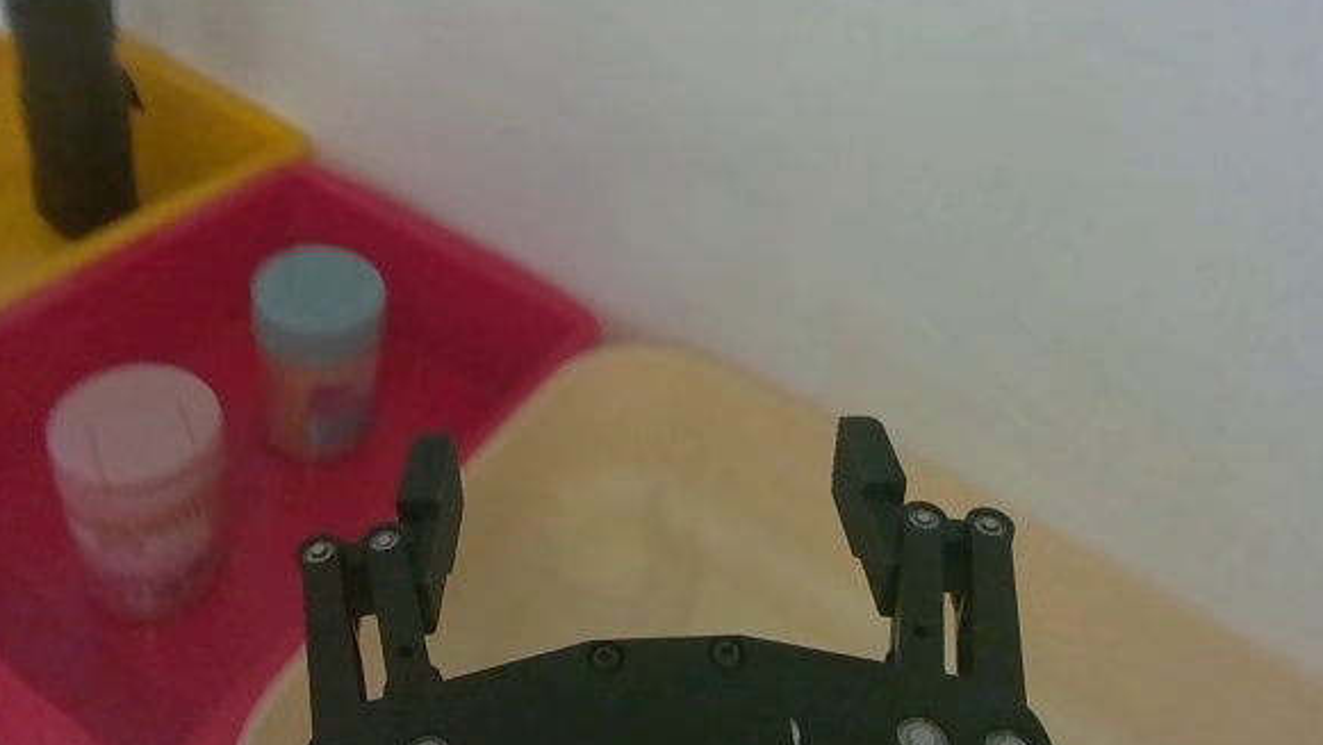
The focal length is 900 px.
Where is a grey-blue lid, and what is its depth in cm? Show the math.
Location: (317, 295)
Edge pixels: (253, 305), (383, 305)
Size in the image = 383 − 253 = 130 px
True size ≈ 4.7 cm
Distance from the camera = focal length × true size ÷ size in the image = 900 × 4.7 ÷ 130 = 32.5 cm
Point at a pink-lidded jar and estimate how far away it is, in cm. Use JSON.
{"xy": [135, 434], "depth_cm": 27.4}
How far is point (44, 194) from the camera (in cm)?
42.4
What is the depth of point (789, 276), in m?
0.349
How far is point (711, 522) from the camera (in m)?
0.389
